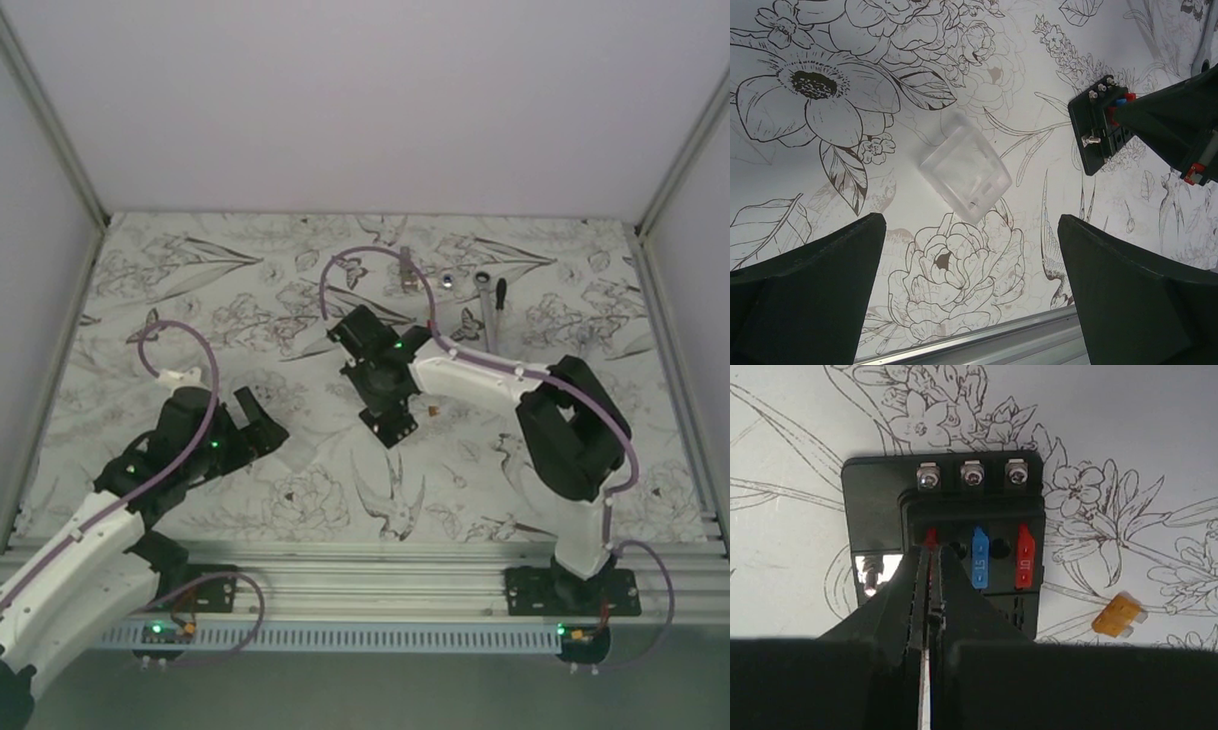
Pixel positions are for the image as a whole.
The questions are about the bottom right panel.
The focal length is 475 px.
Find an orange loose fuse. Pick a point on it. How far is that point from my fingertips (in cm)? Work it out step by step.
Where the fingertips would meet: pixel (917, 557), depth ≈ 14.9 cm
Orange loose fuse: pixel (1118, 618), depth ≈ 20.0 cm
Ahead = object depth - fingertip depth = 20.0 - 14.9 = 5.1 cm
Right of the fingertips ≈ 8.3 cm
Down from the fingertips ≈ 3.2 cm
Straight-line distance = sqrt(ahead^2 + right^2 + down^2) = sqrt(5.1^2 + 8.3^2 + 3.2^2) = 10.3 cm
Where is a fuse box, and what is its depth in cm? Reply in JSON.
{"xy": [962, 510], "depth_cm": 16.1}
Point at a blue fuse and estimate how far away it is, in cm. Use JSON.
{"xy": [980, 552], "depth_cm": 15.9}
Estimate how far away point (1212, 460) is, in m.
0.173
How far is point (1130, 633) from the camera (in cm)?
20.6
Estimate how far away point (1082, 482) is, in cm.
17.4
